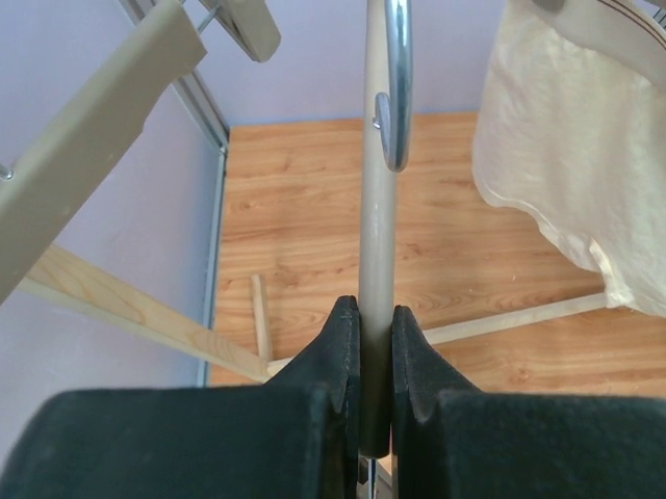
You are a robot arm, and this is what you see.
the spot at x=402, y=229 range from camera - 0.659 meters
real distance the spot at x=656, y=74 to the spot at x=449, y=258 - 0.429 meters
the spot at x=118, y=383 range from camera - 0.485 meters
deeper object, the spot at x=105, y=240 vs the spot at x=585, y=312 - the spot at x=585, y=312
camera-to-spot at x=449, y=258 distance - 0.632 meters
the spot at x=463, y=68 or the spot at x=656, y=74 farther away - the spot at x=463, y=68
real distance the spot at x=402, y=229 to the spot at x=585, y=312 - 0.279 meters
